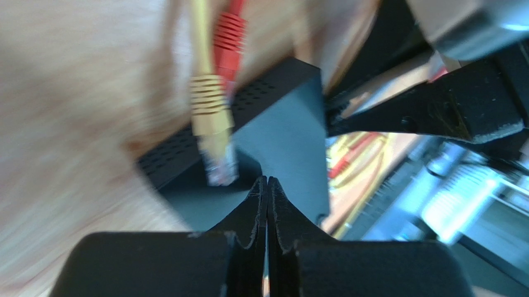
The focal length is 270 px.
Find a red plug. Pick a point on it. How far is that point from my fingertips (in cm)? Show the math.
Where the fingertips would meet: at (266, 185), depth: about 14.9 cm
Red plug: at (228, 36), depth: about 11.2 cm
Forward = object depth - fingertip depth = 11.2 - 14.9 = -3.7 cm
Right of the fingertips: about -1.6 cm
Down from the fingertips: about -6.7 cm
Straight-line distance = sqrt(forward^2 + right^2 + down^2) = sqrt((-3.7)^2 + (-1.6)^2 + (-6.7)^2) = 7.8 cm
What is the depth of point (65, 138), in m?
0.10
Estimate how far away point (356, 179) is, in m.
0.33
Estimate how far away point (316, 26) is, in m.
0.15
